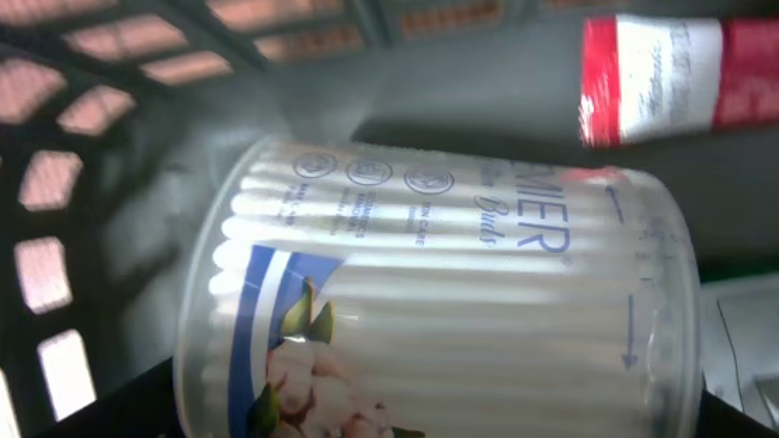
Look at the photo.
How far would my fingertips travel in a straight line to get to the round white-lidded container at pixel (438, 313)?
About 3.5 cm.
